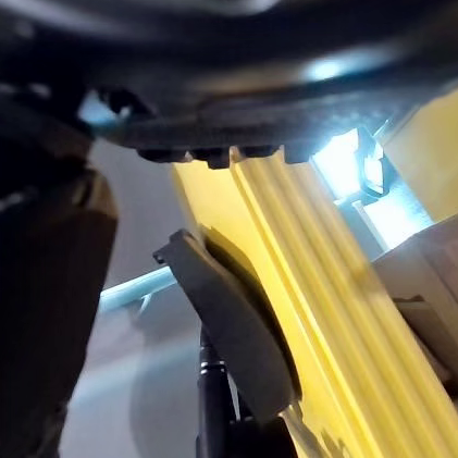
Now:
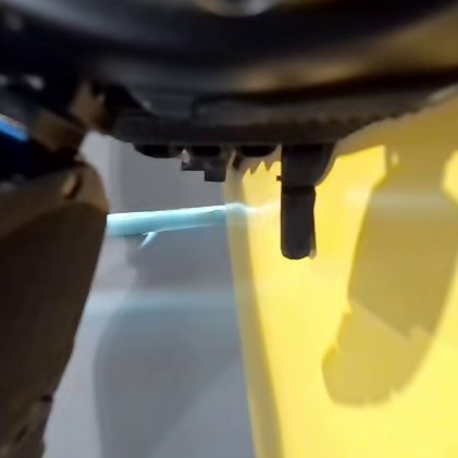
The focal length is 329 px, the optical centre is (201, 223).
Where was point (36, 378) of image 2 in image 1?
on the gripper
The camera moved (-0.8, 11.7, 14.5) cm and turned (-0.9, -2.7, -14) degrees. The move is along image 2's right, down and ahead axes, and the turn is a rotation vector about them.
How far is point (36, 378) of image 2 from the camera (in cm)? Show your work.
Match in image 1: it moves with the camera, so can't triangulate
Estimated depth ≈ 6.0 cm
